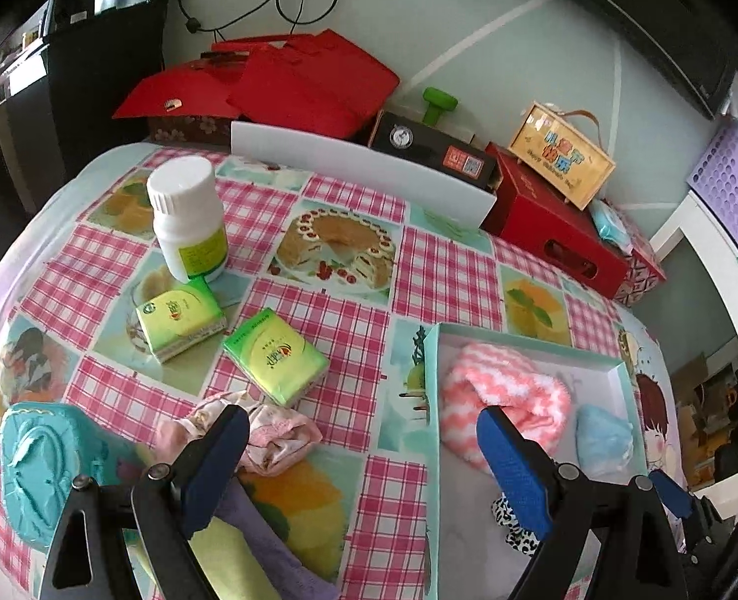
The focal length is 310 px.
Which is nearer in depth, point <343, 424> or the checked tablecloth @ <343, 302>?
1: point <343, 424> 2: the checked tablecloth @ <343, 302>
1: point <343, 424>

For the box @ <429, 382> and the crumpled pink fabric @ <273, 436>, whose distance to the camera is larger?
1: the box 2: the crumpled pink fabric
1: the box

Measure the checked tablecloth @ <343, 302> to the white pill bottle @ <187, 218>, straight line.
1: 9 cm 2: 15 cm 3: 23 cm 4: 36 cm
2: 15 cm

Say whether point <544, 229> sits closer to the lens than the white pill bottle @ <187, 218> does.
1: No 2: Yes
1: No

I'm trying to tell which is farther from the camera, point <402, 211> or point <491, 507>.
1: point <402, 211> 2: point <491, 507>
1: point <402, 211>

Which is at less depth: point <348, 516> or point <199, 323>?
1: point <348, 516> 2: point <199, 323>
1: point <348, 516>

